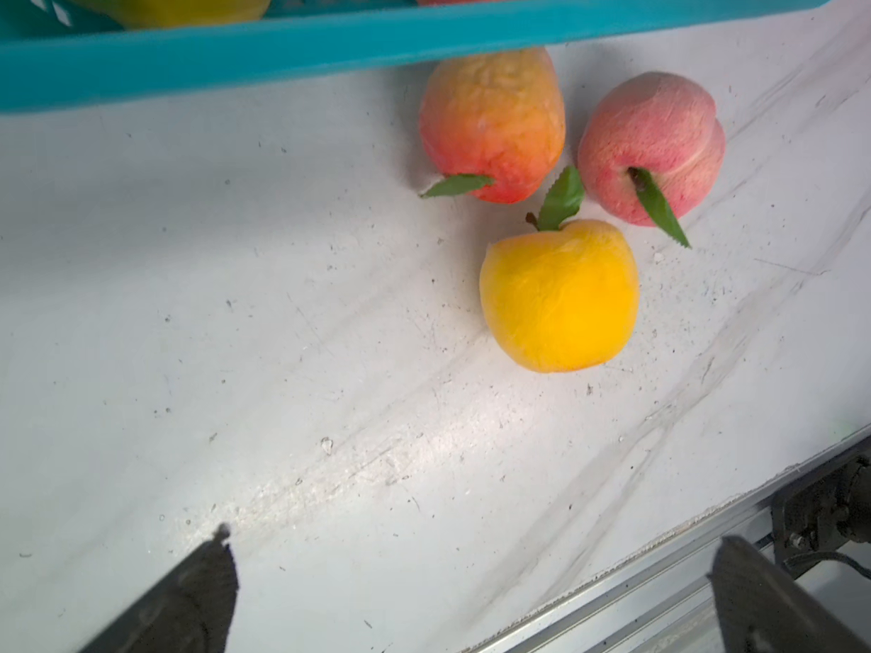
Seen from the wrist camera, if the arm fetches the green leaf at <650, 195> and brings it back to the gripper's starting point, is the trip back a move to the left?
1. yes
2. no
1
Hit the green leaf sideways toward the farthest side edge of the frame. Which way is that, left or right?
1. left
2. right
1
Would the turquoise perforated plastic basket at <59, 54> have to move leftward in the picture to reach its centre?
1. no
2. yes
1
